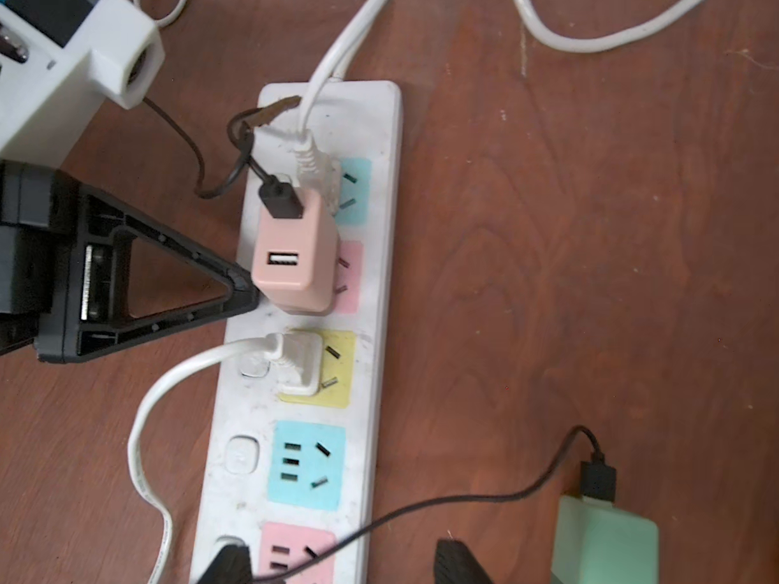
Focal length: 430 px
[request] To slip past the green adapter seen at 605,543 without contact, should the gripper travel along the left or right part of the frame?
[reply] left
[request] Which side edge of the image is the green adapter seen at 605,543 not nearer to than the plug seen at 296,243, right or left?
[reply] left
